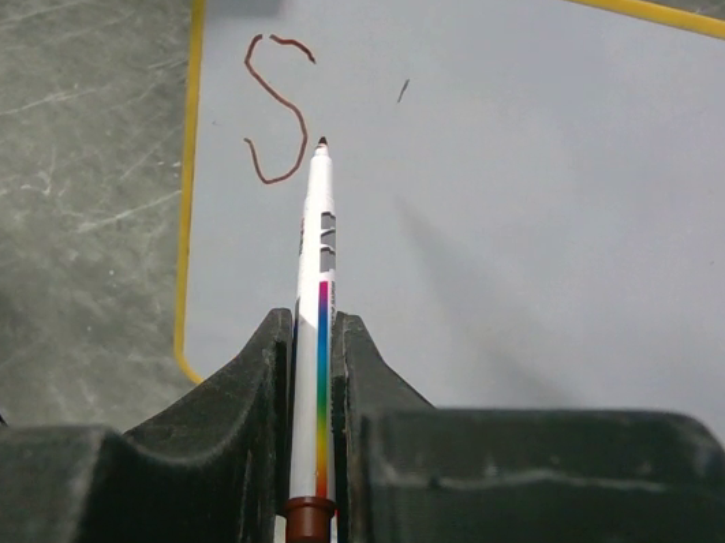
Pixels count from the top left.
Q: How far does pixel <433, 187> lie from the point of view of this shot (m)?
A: 0.286m
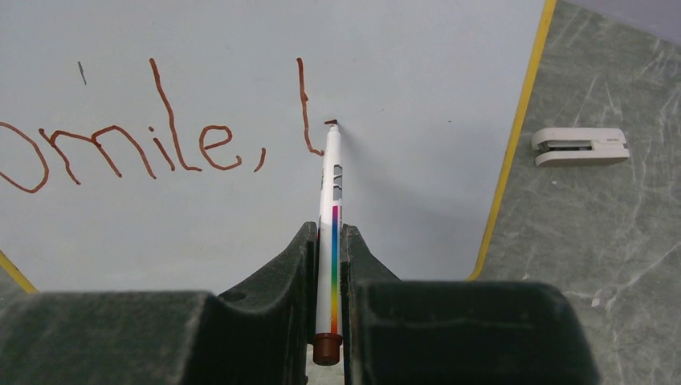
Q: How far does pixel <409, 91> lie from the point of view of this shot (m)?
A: 0.201m
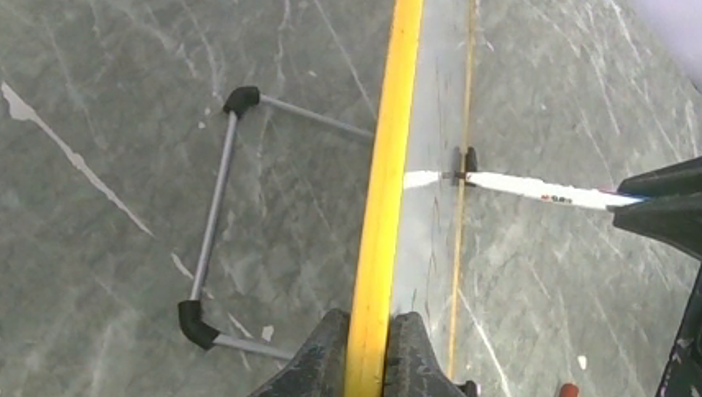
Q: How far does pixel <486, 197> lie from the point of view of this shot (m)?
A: 0.502m
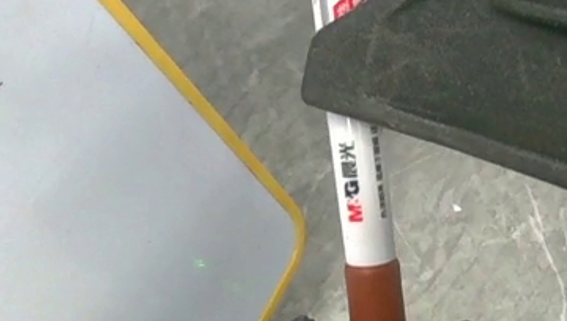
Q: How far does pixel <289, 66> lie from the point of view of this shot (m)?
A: 0.446m
